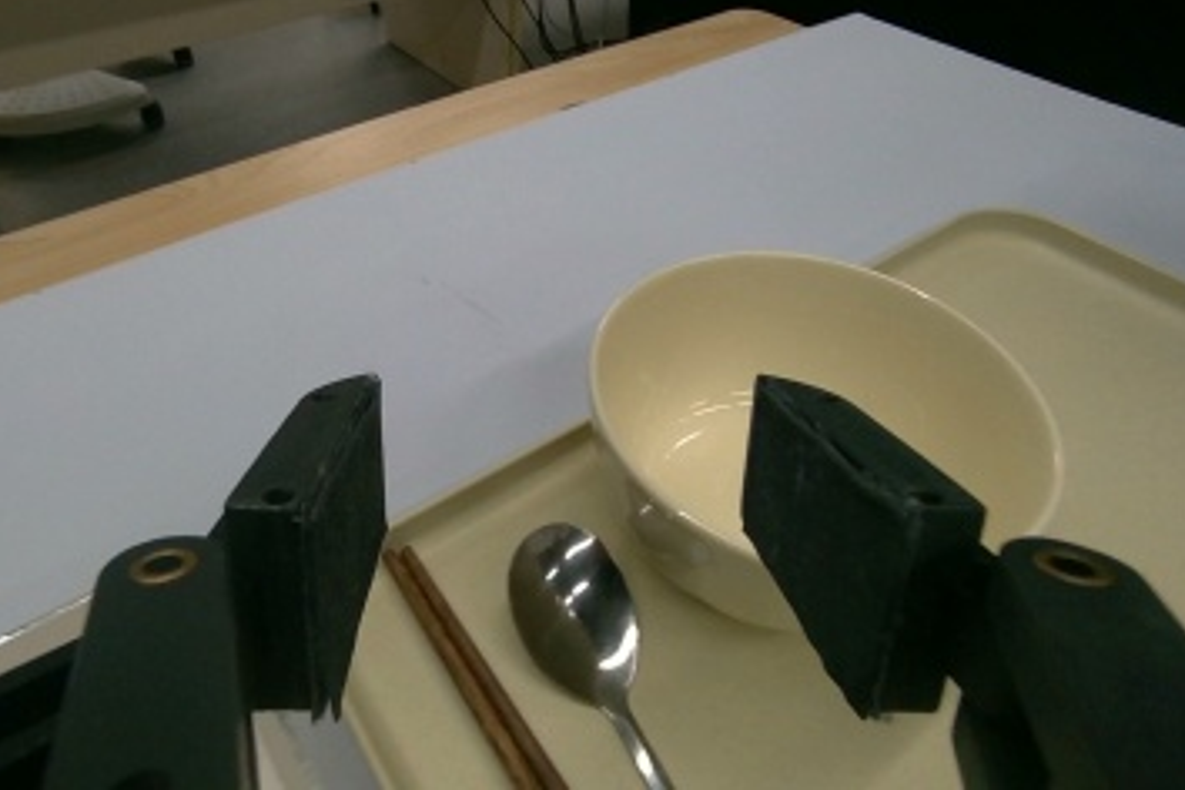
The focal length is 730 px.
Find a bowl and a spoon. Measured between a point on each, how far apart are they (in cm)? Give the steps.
Bowl: pixel (731, 316), depth ≈ 24.5 cm
Spoon: pixel (570, 597), depth ≈ 20.3 cm
Difference in the image plane ≈ 10.2 cm
Depth difference = 24.5 − 20.3 = 4.2 cm
Total distance = √(difference in the image plane² + depth difference²) = √(10.2² + 4.2²) = 11.0 cm
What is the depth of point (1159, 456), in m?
0.259
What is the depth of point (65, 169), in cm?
154.7
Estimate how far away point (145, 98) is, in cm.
162.8
